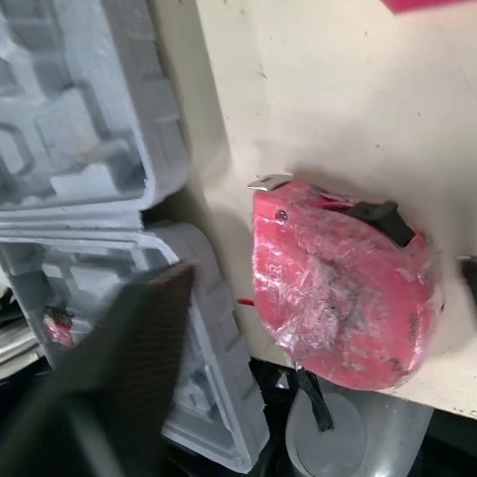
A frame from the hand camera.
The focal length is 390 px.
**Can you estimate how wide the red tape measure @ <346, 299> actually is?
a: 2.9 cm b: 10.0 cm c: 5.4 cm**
c: 5.4 cm

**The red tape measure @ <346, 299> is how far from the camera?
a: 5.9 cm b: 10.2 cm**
b: 10.2 cm

